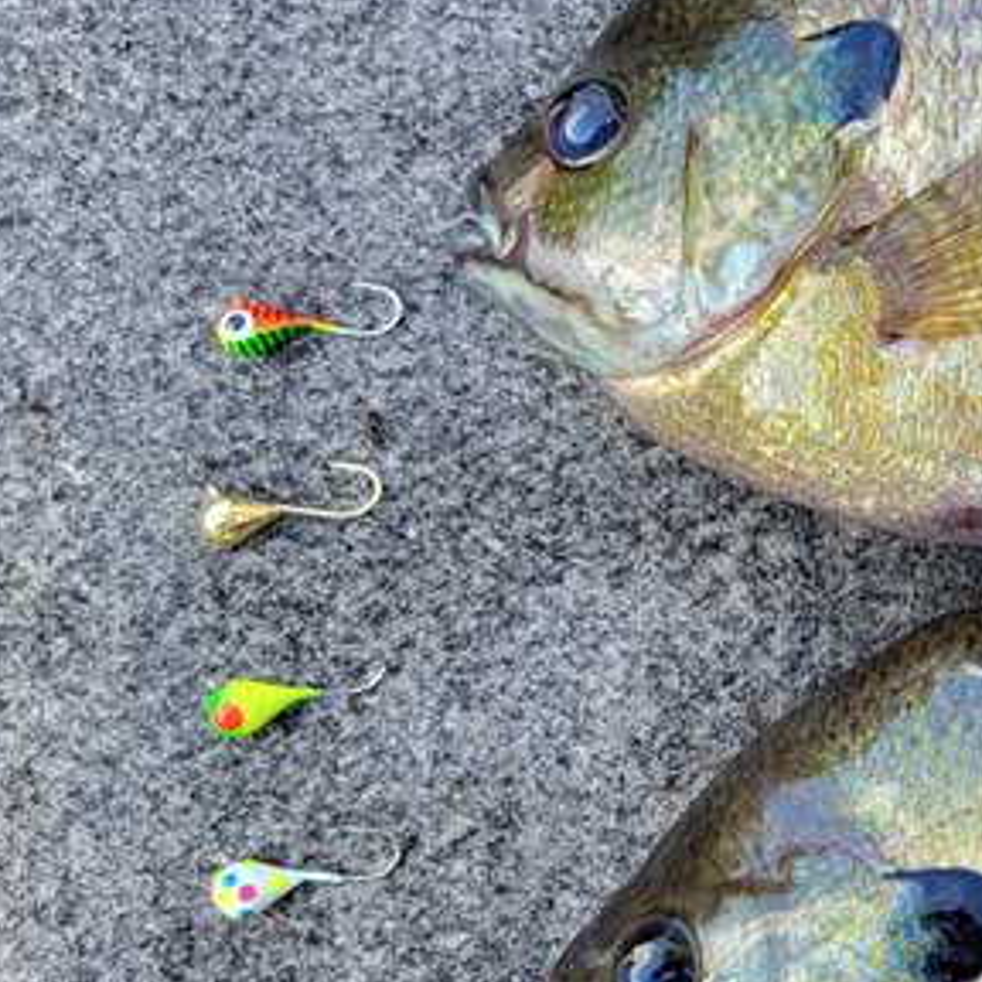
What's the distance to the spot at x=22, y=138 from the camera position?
46.1 cm.
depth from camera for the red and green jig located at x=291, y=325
44.9 cm.
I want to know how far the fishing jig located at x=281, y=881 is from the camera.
44.1 cm.
